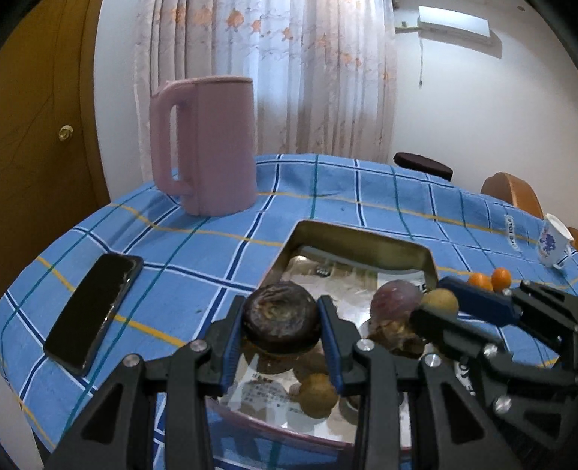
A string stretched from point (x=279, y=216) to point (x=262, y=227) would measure 1.6in.
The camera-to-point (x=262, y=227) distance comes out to 12.3in.
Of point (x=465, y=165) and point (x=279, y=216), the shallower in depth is point (x=279, y=216).
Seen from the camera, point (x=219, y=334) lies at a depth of 3.3in.
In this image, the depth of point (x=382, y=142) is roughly 83.4in.
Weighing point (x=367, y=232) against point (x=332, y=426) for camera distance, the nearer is point (x=332, y=426).
